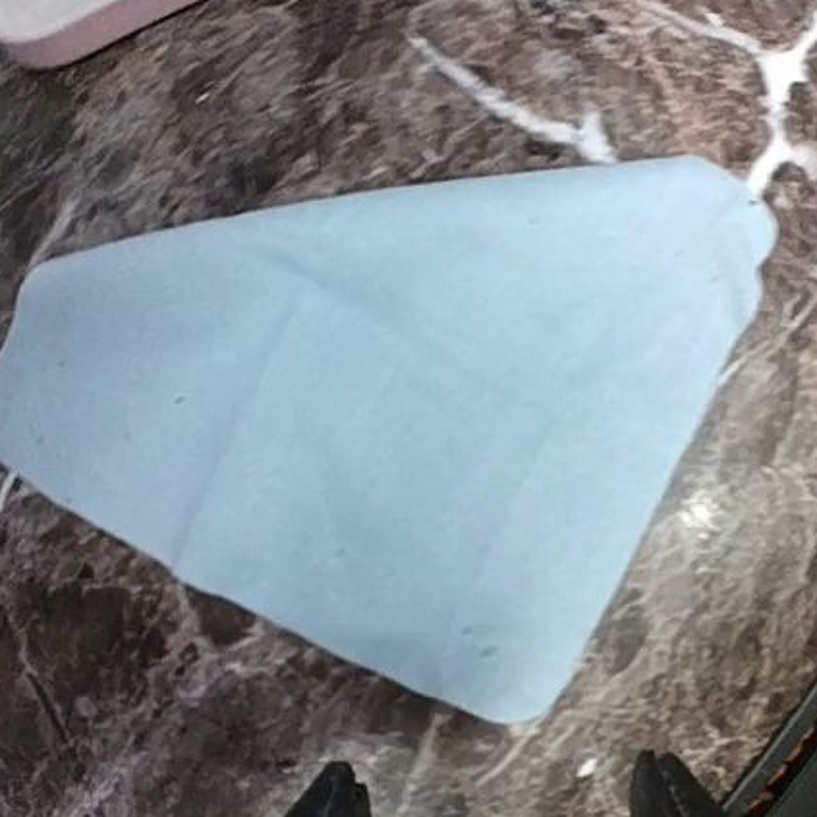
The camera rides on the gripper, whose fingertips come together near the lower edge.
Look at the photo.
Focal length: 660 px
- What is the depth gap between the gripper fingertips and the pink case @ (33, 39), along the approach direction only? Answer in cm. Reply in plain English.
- Roughly 5.5 centimetres ahead of the tips.
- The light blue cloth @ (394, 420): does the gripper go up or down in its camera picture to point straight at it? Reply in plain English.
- It's up.
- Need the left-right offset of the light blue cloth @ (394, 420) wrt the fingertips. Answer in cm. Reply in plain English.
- About 2.1 centimetres to the left.
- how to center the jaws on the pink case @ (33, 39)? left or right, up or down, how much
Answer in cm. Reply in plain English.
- Jog 9.3 centimetres to the left and 12.1 centimetres up.
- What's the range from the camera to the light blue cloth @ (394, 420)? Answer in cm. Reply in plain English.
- I'd say 12.8 centimetres.
